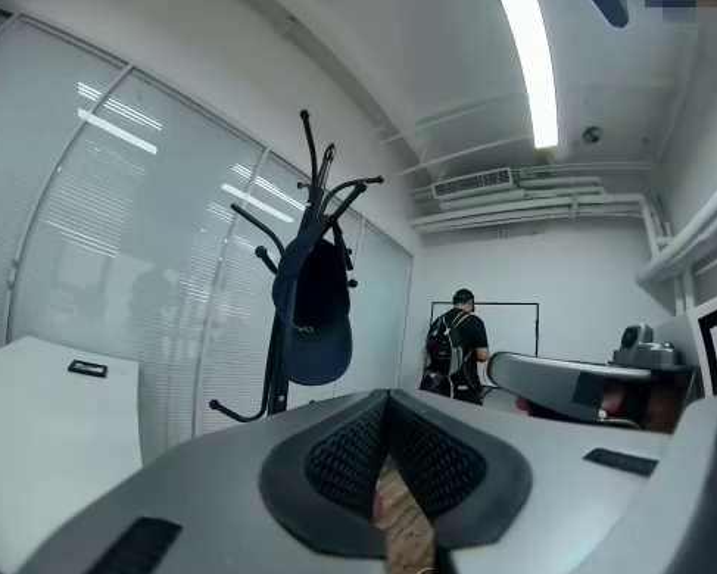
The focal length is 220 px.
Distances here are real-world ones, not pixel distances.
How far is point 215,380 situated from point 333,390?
100.7 centimetres

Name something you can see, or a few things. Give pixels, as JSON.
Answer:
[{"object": "cap", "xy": [312, 321]}]

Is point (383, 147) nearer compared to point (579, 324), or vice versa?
point (579, 324)

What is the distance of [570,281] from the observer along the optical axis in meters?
1.861

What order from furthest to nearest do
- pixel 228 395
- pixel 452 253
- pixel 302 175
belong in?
pixel 452 253 > pixel 302 175 > pixel 228 395

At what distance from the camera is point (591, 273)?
67.54 inches

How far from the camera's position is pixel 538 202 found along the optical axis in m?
1.896

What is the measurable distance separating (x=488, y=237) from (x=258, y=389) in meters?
3.020

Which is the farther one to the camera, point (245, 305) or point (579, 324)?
point (579, 324)

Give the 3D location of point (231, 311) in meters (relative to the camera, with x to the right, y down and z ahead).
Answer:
(-0.776, 0.150, 1.292)

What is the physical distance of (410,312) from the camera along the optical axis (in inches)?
116.33

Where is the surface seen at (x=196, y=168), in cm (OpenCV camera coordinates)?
(-99.4, -69.3, 110.9)

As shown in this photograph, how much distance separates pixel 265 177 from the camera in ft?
4.765

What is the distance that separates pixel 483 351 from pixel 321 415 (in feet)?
6.146

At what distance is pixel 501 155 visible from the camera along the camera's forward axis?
206.9 cm

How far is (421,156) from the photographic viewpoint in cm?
226.2

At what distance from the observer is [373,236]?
2360 mm

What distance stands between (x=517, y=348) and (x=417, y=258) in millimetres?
1756
